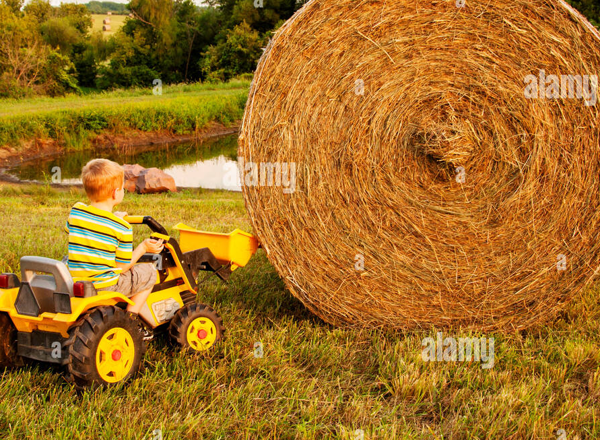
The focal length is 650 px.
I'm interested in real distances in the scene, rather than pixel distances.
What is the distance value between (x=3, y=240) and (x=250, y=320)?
3.45 m

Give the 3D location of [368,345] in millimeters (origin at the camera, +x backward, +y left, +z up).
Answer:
(-4668, -480, -890)

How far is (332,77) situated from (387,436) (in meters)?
2.54

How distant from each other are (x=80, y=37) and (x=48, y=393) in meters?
47.3

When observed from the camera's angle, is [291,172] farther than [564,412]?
Yes

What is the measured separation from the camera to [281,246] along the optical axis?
4.76 metres

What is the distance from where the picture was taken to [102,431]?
3.17 m

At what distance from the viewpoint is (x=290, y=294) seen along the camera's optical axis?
5445mm

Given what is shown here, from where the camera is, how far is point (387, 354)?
172 inches

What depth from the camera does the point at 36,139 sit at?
61.3 feet

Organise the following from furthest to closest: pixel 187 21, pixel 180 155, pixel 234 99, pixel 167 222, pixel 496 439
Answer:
pixel 187 21 > pixel 234 99 > pixel 180 155 > pixel 167 222 > pixel 496 439

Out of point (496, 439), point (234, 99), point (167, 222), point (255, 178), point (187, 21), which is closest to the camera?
point (496, 439)

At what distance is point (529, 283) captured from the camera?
16.1 feet

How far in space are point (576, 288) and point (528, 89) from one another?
1510 millimetres

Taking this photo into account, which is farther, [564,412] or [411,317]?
[411,317]

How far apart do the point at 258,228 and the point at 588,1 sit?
35.7 metres

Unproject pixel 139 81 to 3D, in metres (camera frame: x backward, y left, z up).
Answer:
(-40.73, 10.26, 8.84)

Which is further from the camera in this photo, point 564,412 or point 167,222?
point 167,222

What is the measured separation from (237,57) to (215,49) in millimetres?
2054

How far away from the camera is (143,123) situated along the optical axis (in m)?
22.1

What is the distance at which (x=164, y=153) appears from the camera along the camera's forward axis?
19.7 metres

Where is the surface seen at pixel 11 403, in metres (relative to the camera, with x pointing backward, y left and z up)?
(-3.44, 1.56, -0.99)

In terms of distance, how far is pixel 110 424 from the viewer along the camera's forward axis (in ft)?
10.6
